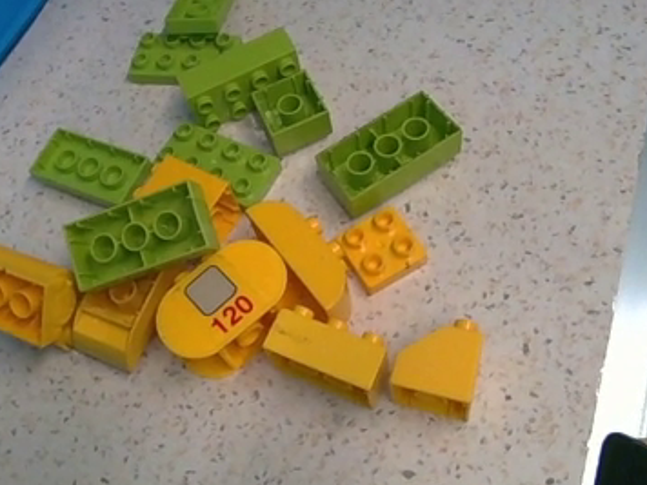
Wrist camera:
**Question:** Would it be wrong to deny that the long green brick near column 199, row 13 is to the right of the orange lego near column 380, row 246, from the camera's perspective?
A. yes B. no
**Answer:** B. no

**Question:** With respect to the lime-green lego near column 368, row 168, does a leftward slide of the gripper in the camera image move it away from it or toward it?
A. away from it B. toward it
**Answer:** A. away from it

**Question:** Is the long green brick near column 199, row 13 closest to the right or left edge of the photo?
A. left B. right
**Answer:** A. left

